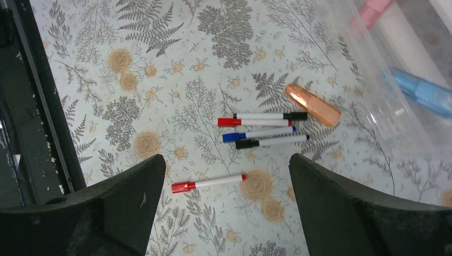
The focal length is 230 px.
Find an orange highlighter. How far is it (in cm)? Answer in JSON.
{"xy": [313, 104], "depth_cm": 32.4}
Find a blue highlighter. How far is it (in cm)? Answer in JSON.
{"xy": [430, 95], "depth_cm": 23.9}
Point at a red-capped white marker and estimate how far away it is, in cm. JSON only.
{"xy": [183, 186], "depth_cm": 32.2}
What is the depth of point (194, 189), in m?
0.332
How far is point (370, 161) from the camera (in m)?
0.319
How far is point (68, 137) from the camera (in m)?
0.363
